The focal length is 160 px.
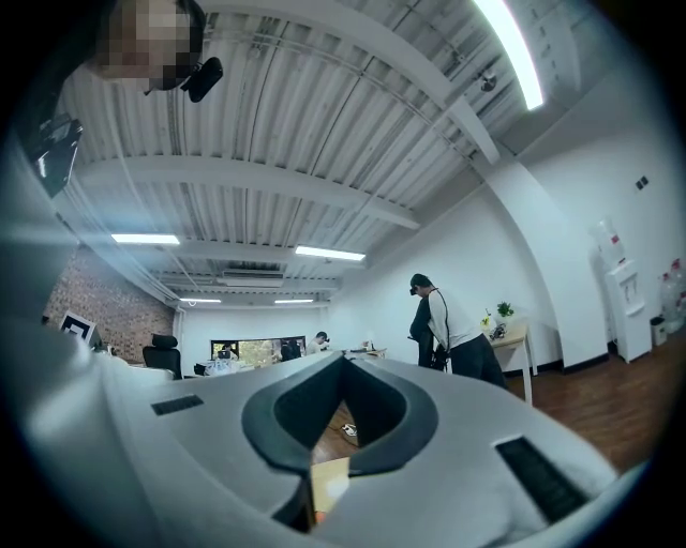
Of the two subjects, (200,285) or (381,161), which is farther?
(200,285)

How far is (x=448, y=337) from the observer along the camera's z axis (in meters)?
1.066

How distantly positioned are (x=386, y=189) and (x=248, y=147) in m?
1.881

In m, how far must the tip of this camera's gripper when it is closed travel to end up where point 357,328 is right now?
4.495

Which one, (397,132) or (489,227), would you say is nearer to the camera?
(397,132)

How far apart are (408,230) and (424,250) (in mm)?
527

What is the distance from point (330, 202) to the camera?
1953mm

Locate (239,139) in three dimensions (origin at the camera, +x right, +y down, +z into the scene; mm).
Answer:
(-1022, -1317, 1195)

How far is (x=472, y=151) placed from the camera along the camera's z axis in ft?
5.213

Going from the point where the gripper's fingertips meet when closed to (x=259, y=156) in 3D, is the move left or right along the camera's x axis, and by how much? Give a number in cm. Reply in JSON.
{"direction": "left", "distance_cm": 88.2}

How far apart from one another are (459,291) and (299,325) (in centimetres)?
484.5

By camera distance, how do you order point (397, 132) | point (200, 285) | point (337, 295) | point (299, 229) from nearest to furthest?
point (397, 132) < point (299, 229) < point (200, 285) < point (337, 295)

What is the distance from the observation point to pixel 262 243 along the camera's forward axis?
291.1cm

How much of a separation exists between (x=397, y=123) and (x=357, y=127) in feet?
1.456

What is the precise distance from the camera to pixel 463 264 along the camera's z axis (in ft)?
6.796

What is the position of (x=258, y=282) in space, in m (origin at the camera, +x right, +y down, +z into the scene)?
(-1.982, 0.259, 3.629)

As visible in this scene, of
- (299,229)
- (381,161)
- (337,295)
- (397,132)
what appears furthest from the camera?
(337,295)

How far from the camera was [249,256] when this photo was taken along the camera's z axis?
9.060 ft

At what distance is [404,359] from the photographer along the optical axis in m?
2.895

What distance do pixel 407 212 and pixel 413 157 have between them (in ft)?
3.226

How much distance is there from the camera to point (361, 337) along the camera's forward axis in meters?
4.124

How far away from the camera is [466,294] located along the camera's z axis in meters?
2.015

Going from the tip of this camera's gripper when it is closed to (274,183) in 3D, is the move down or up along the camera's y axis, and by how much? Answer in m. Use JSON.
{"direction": "up", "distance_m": 0.991}

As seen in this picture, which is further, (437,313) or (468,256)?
(468,256)

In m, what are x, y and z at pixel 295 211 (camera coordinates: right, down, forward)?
(-0.703, -0.905, 2.320)

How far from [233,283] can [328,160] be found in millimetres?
3408

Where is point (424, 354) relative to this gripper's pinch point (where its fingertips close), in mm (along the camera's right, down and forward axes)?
(707, 654, 1089)
